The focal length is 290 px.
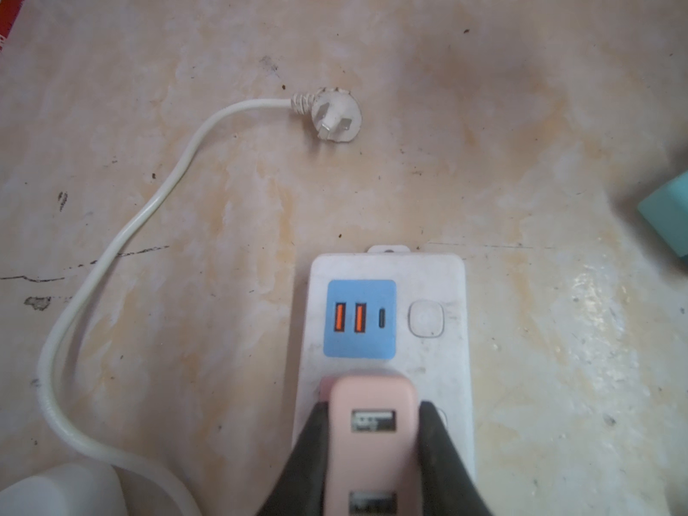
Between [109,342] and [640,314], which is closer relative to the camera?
[640,314]

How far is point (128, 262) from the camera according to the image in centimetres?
22.0

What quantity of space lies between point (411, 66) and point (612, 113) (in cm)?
13.4

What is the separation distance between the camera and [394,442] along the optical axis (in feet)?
0.248

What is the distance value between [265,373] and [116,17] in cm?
36.1

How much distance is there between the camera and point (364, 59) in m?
0.220

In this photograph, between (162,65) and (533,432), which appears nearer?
(533,432)

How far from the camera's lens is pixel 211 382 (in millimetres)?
180

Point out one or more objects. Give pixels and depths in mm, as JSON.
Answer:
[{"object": "pink plug", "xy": [373, 402], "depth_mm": 81}, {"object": "blue USB panel", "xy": [360, 318], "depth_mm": 138}]

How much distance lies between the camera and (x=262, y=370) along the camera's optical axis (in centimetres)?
17.4

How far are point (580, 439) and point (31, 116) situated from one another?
0.471 m

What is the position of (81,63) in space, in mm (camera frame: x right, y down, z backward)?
(-244, -171, -300)

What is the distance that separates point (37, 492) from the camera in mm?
154

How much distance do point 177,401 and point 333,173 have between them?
0.527 ft

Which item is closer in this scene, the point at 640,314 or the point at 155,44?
the point at 640,314

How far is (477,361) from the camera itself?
5.73 inches

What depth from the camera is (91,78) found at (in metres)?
0.290

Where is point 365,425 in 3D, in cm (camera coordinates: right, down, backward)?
(0.6, 4.3, -8.1)
